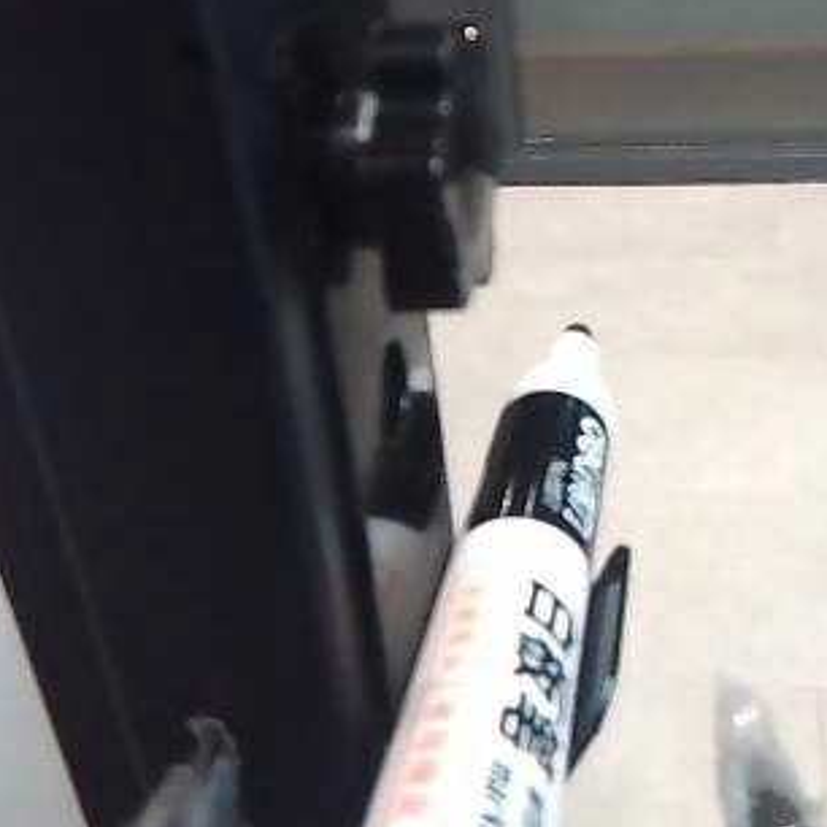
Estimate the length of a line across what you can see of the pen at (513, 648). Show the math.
True size ~ 1.8 cm
Edges: (429, 621), (614, 681)
Apparent size = sqrt((614 - 429)**2 + (681 - 621)**2) = 194 px
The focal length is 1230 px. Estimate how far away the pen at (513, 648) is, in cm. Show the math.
Distance = focal length * true size / apparent size = 1230 * 1.8 / 194 = 11.4 cm
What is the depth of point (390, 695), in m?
0.11
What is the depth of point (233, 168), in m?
0.08
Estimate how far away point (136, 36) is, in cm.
7.4
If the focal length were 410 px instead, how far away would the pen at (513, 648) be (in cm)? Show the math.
Distance = focal length * true size / apparent size = 410 * 1.8 / 194 = 3.8 cm
